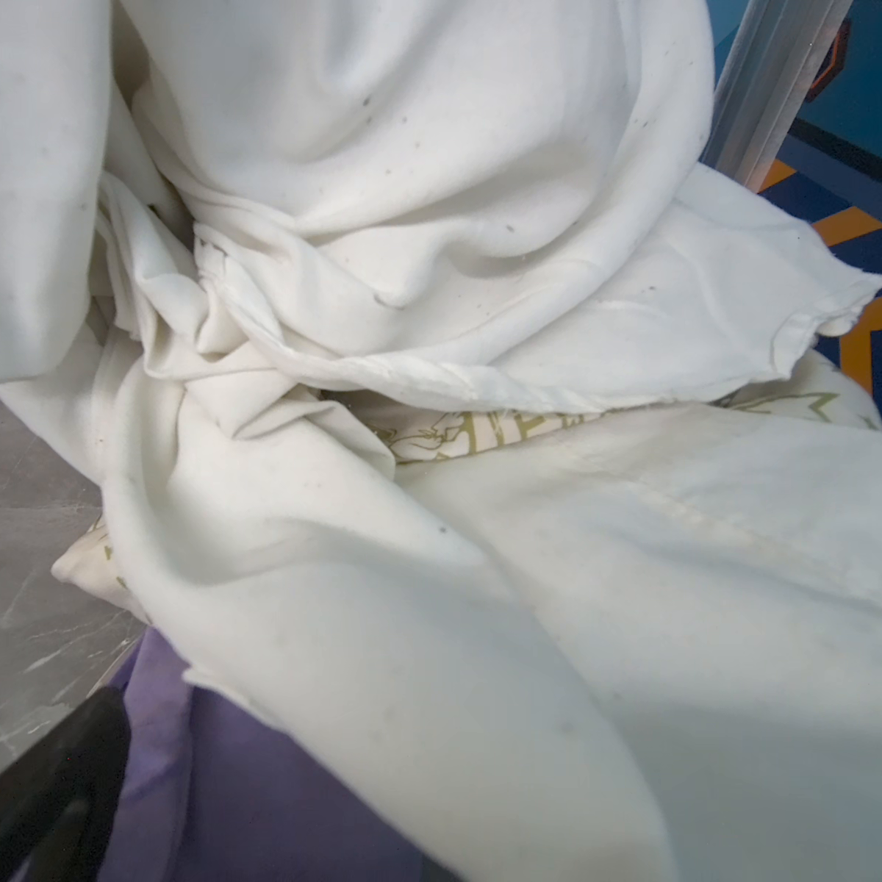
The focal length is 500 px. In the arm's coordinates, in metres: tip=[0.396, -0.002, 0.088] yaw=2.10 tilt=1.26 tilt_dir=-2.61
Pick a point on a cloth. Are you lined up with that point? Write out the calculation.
Cloth: pixel (401, 200)
Going straight down, the gripper lands at: (374, 802)
Gap right in the picture ≈ 0.009 m
Gap up in the picture ≈ 0.089 m
Picture right, in the arm's axes = (cos(yaw), sin(yaw)) = (cos(2.10), sin(2.10)) = (-0.505, 0.863)
Picture up, in the arm's axes = (-sin(yaw), cos(yaw)) = (-0.863, -0.505)
Move = gap right × picture right + gap up × picture up = 0.009 × (-0.505, 0.863) + 0.089 × (-0.863, -0.505) = (-0.081, -0.037) m
New position = tip + move = (0.396, -0.002) + (-0.081, -0.037) = (0.315, -0.039) m
Distance to move = √((-0.081)² + (-0.037)²) = 0.089 m
Lined up (within 0.02 m)? 0.089 ≥ 0.02, so no
